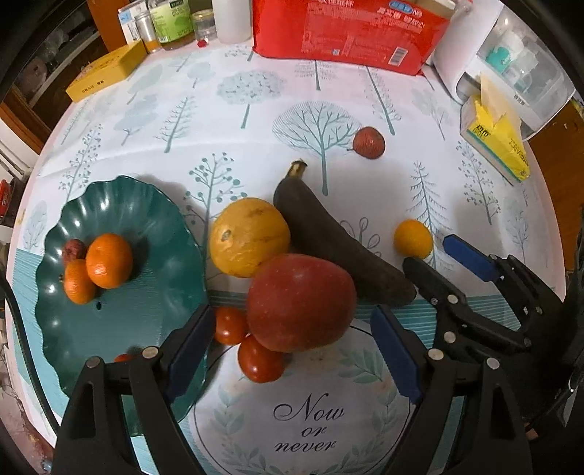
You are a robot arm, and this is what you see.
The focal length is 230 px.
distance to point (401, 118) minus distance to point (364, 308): 5.6 cm.
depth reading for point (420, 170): 20.8 cm.
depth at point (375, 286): 14.8 cm.
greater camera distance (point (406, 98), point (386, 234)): Point (406, 98).
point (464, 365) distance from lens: 6.1 cm.
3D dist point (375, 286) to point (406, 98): 28.4 cm.
